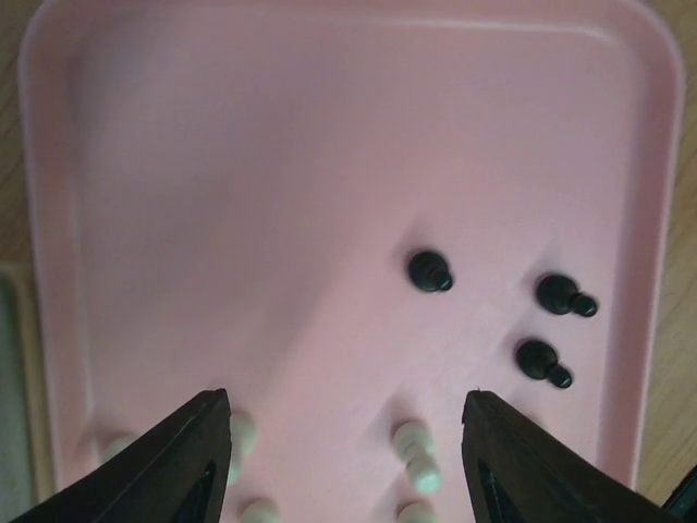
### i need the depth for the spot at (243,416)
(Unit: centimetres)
16.5 centimetres from the camera.

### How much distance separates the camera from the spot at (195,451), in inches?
3.0 inches, roughly.

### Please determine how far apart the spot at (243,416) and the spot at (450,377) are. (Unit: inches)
Estimated: 3.2 inches.

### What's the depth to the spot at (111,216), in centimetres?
Roughly 15.4 centimetres.

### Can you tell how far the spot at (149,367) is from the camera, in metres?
Approximately 0.162 metres.

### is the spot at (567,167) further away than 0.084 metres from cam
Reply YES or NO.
YES.

